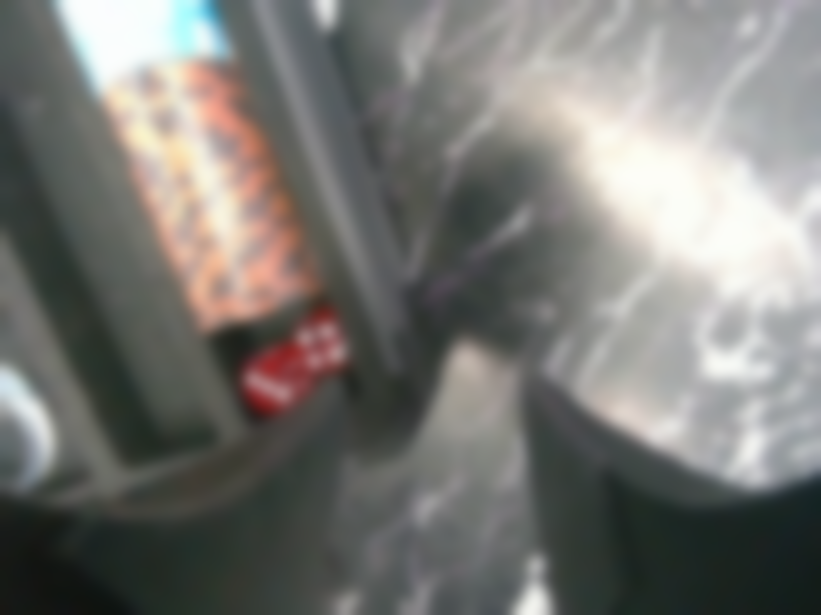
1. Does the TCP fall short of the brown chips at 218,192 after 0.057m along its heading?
no
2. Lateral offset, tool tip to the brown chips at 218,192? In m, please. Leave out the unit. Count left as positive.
0.056
